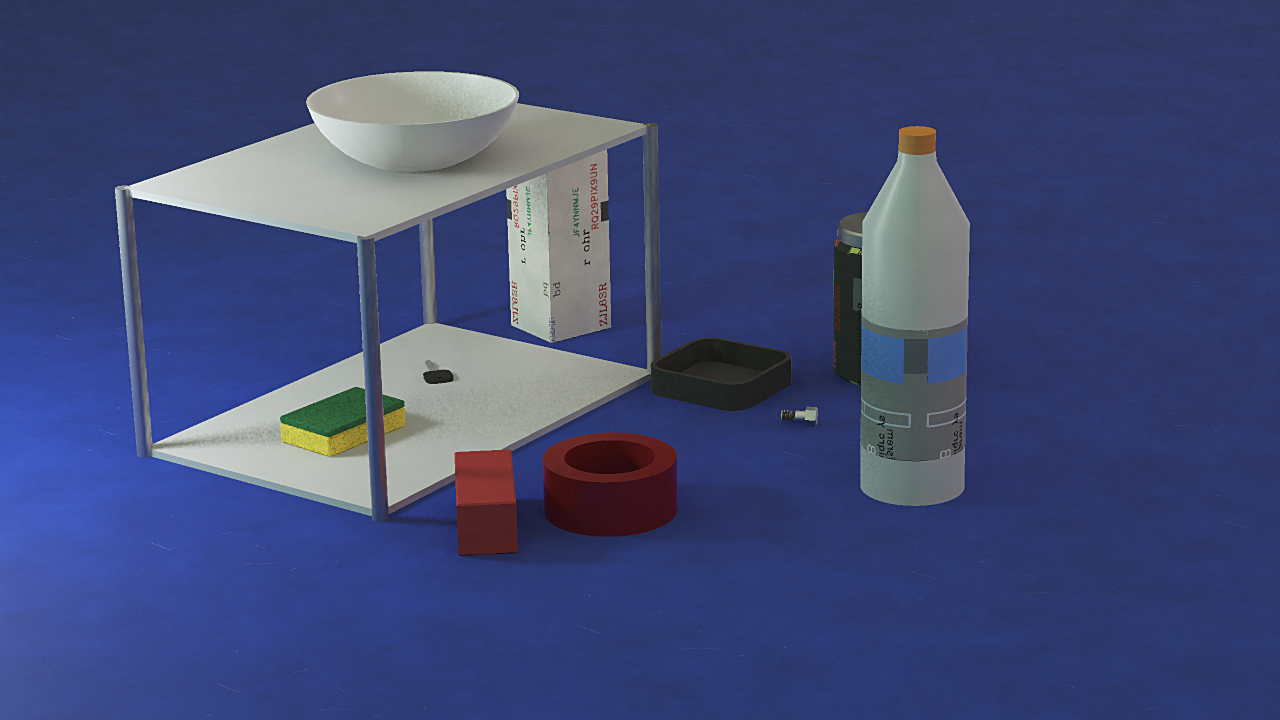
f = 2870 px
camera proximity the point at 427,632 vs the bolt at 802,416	point at 427,632
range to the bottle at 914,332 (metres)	2.34
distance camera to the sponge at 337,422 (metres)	2.51
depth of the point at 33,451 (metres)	2.55
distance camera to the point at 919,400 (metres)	2.36
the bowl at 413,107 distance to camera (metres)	2.58
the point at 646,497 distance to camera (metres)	2.34
